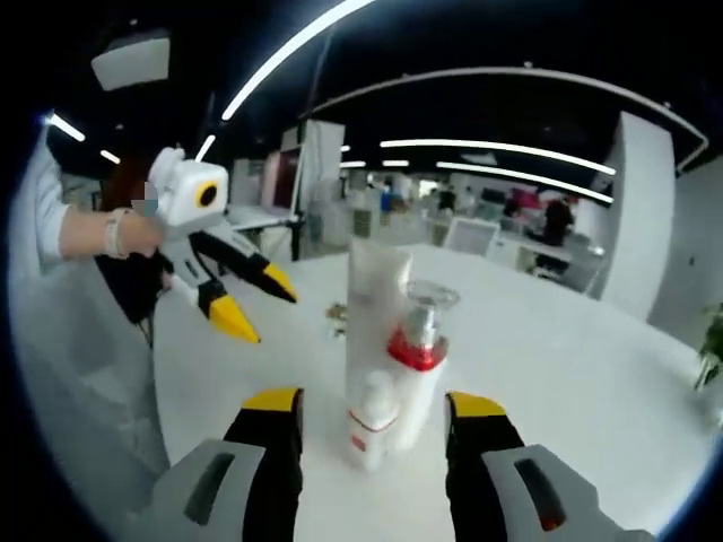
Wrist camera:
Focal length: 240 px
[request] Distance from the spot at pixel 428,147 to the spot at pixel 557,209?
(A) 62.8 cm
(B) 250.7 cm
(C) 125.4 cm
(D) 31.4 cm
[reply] B
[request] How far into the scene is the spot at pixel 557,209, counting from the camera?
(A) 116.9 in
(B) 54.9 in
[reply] A
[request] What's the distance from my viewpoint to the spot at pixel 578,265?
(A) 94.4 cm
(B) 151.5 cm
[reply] B
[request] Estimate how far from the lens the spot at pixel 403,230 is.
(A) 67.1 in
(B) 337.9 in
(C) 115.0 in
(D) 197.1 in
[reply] C
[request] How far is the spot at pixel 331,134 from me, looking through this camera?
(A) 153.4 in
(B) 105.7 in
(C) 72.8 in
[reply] A
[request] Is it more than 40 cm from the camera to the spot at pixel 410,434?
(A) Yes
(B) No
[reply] B
